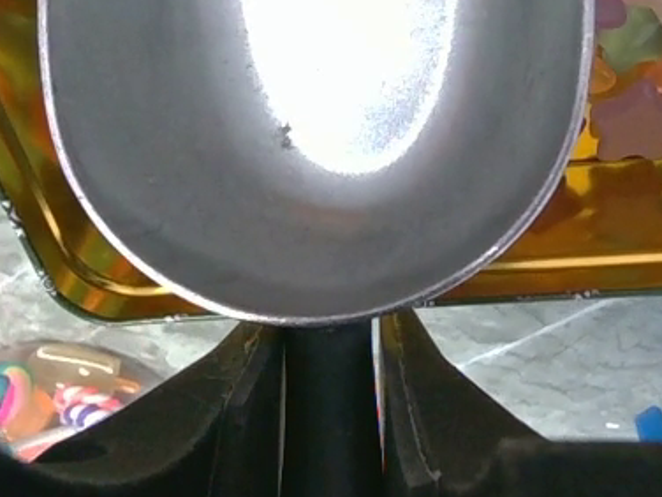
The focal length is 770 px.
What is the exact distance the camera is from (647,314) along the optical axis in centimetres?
21.5

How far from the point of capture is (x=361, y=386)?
97 mm

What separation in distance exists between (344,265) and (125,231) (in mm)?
37

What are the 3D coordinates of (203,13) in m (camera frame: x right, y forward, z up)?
(-0.024, 0.142, 0.044)

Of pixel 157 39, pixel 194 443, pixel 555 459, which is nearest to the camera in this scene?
pixel 555 459

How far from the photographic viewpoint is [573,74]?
114 millimetres

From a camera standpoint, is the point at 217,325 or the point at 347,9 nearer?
the point at 347,9

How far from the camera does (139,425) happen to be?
0.079 metres

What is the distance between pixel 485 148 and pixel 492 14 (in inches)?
0.96

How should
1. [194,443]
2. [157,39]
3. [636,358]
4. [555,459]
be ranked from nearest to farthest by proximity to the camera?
1. [555,459]
2. [194,443]
3. [157,39]
4. [636,358]

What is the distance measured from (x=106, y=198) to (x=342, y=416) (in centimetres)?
5.6

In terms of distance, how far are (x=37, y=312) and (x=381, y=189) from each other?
0.473 feet

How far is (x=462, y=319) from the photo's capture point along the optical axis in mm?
224

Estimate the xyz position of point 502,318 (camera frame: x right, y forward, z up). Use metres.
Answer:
(0.050, 0.222, -0.020)

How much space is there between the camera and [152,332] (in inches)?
9.51

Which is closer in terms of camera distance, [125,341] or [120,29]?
[120,29]

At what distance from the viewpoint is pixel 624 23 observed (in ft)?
0.498

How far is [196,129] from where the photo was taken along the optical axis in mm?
140

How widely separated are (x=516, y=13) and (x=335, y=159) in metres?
0.043

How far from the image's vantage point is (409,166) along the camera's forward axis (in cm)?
14.3

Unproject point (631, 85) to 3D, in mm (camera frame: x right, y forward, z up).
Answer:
(65, 160, 35)

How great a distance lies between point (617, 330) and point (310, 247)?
123mm
